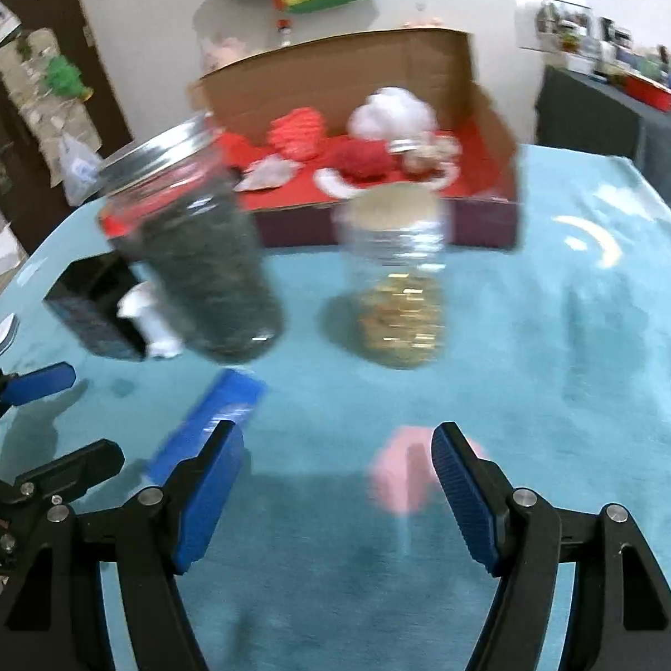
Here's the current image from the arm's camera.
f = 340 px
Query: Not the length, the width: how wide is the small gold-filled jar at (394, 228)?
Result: 3.8cm.
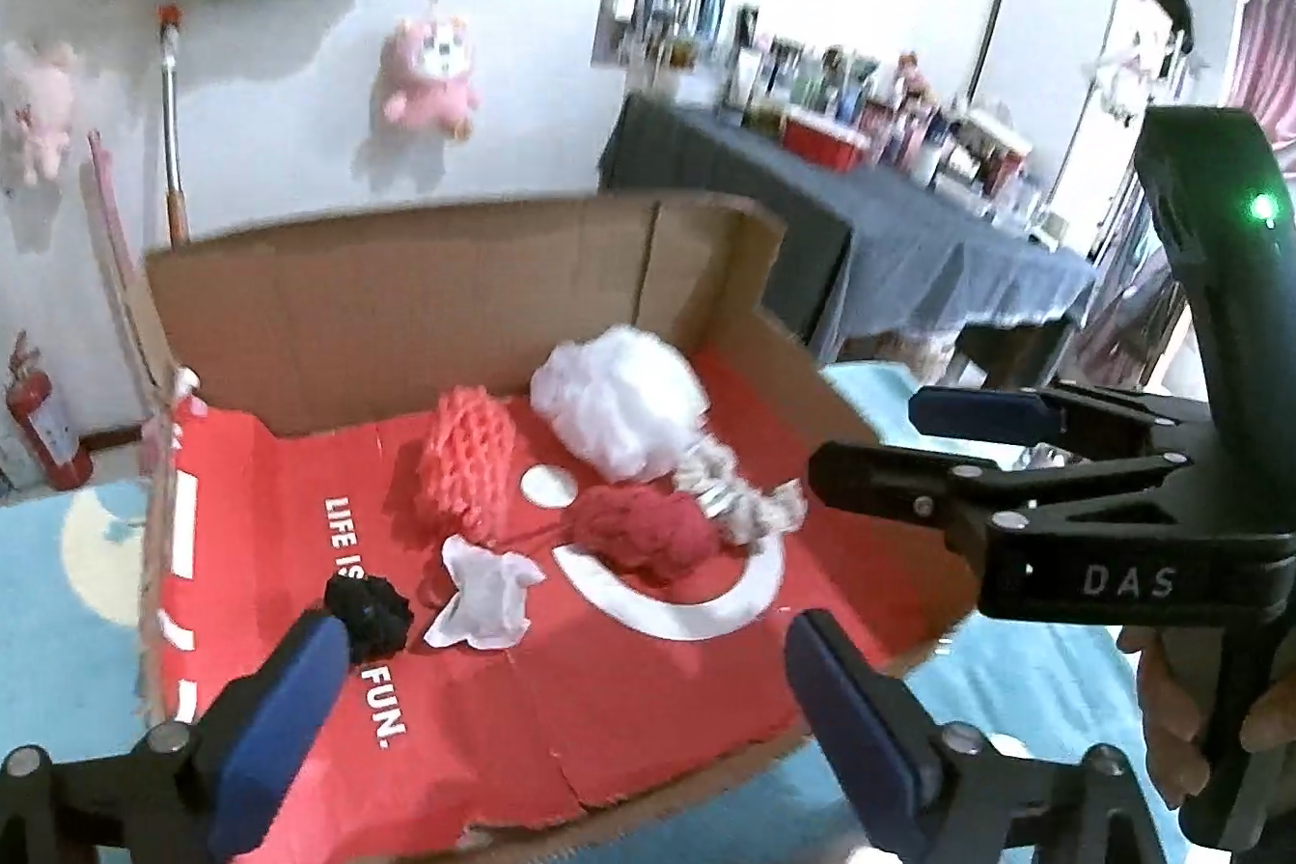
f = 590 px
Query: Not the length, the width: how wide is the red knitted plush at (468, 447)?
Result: 4.4cm.
